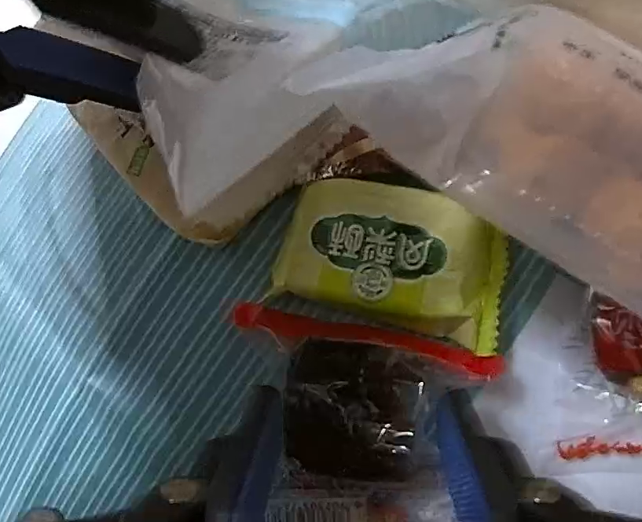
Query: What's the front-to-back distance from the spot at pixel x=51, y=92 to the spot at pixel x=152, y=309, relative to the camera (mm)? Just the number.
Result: 44
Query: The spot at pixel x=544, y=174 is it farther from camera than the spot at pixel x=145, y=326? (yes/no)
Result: no
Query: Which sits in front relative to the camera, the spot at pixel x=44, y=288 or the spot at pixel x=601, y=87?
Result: spot at pixel x=601, y=87
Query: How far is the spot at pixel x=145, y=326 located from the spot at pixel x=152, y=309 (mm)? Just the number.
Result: 7
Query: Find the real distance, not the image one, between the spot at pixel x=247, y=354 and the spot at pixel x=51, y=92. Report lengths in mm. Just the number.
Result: 103
